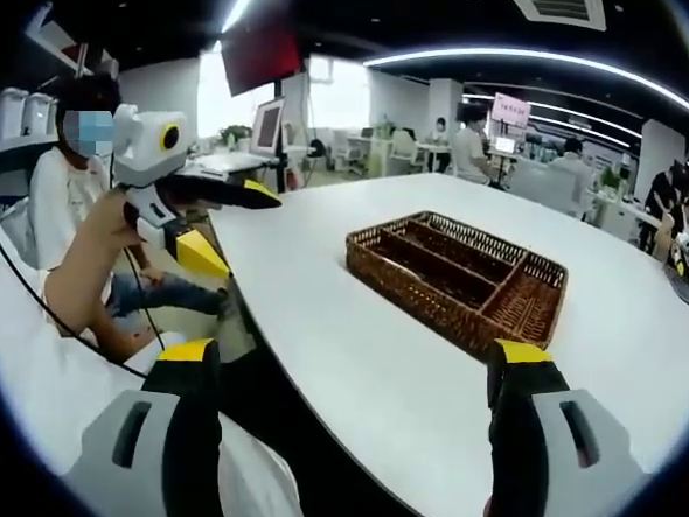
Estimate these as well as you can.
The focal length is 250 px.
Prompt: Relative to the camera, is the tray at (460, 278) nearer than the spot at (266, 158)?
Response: yes

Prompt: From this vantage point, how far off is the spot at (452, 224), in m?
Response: 0.509 meters

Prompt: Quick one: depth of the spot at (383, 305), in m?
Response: 0.348 meters

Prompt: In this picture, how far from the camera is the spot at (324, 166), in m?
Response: 4.651 meters

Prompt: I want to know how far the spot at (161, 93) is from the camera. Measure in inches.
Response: 100.7 inches

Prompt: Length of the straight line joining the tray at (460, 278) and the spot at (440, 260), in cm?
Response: 4.4 centimeters

